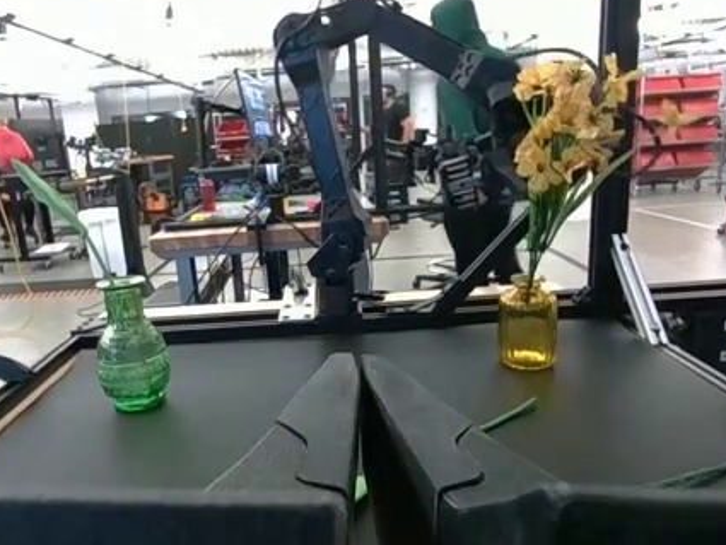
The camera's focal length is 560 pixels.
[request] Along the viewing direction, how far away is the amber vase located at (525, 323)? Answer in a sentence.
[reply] Measured from the camera, the amber vase located at (525, 323) is 2.0 feet away.
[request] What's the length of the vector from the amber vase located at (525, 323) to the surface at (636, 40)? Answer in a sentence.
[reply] The 3D distance between the amber vase located at (525, 323) and the surface at (636, 40) comes to 1.3 feet.
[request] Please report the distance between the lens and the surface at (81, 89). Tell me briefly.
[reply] The surface at (81, 89) sits 15.1 feet from the camera.
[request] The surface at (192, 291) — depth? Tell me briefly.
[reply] The surface at (192, 291) is at a depth of 6.4 feet.
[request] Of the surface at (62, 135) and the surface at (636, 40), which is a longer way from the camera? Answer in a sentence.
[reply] As for the surface at (62, 135) and the surface at (636, 40), the farther away is the surface at (62, 135).
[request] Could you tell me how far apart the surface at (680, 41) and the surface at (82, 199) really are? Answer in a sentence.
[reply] The distance from the surface at (680, 41) to the surface at (82, 199) is 17.2 feet.
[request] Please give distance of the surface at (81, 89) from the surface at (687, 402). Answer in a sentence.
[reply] The vector from the surface at (81, 89) to the surface at (687, 402) has a length of 17.0 feet.
